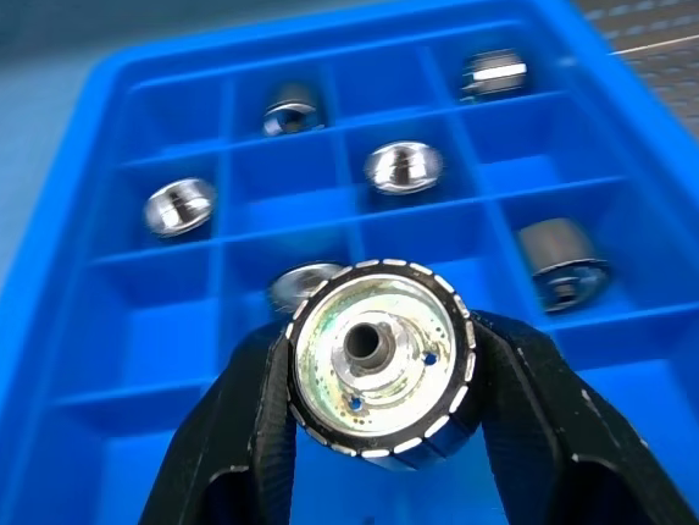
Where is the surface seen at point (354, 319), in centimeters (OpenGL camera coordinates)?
(0.1, -1.1, -9.6)

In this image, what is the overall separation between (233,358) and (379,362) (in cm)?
2.7

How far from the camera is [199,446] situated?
0.065m

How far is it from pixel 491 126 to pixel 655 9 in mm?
150

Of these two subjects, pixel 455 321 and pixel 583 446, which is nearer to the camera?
pixel 583 446

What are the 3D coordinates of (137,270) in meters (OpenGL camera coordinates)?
(-0.082, -0.003, -0.182)

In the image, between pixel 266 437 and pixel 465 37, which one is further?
pixel 465 37

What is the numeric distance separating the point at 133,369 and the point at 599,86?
21.0cm

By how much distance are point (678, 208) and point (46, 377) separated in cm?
20.3

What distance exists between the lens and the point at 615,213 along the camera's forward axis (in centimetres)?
17.8

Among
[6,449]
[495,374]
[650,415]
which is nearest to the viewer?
[495,374]

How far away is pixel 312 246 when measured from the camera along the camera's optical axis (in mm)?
187

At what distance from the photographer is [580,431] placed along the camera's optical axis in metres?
0.065

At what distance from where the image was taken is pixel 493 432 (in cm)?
8.6

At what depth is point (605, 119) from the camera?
0.180m

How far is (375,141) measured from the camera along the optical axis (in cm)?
21.5

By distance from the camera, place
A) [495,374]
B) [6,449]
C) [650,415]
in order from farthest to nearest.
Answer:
1. [650,415]
2. [6,449]
3. [495,374]

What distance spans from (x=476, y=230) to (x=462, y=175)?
0.089 feet

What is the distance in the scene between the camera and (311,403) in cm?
8.9

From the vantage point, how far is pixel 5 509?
0.122 m

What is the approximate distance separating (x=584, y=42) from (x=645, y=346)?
0.409ft

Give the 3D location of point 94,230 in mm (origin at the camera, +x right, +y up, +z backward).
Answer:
(-102, 13, -188)

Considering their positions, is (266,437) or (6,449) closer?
(266,437)
